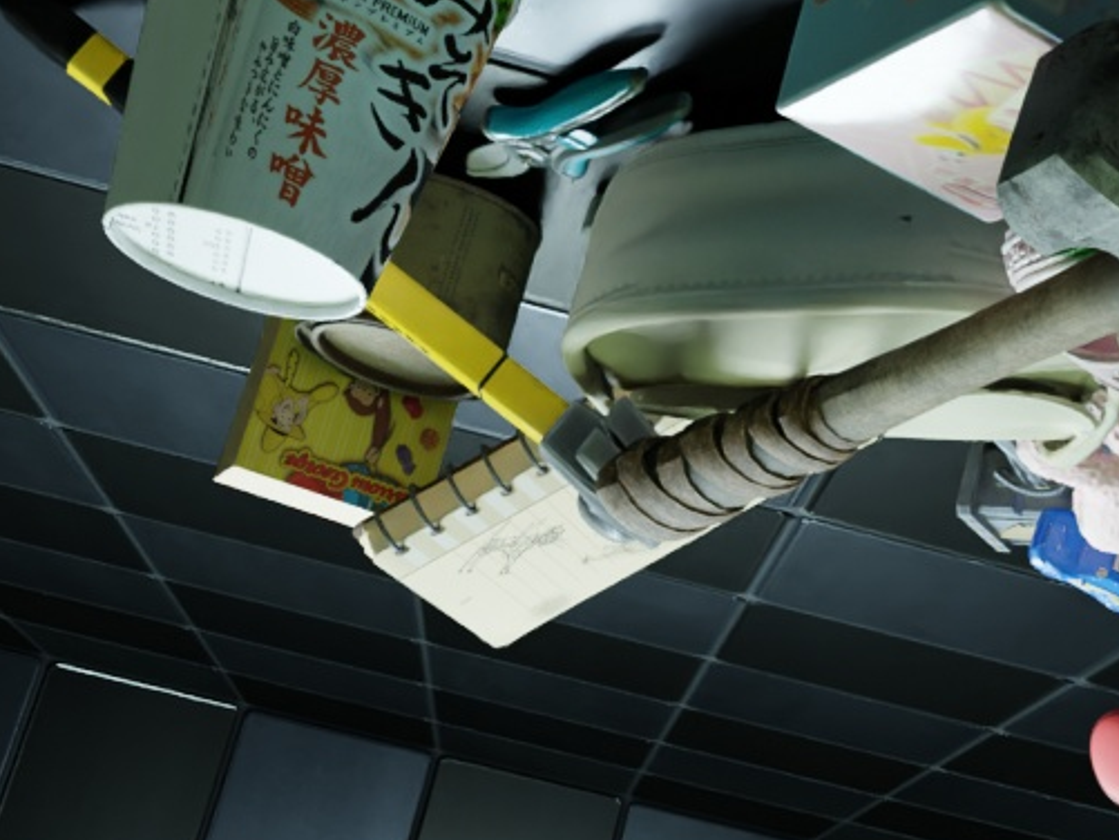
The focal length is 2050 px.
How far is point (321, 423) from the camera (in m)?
0.932
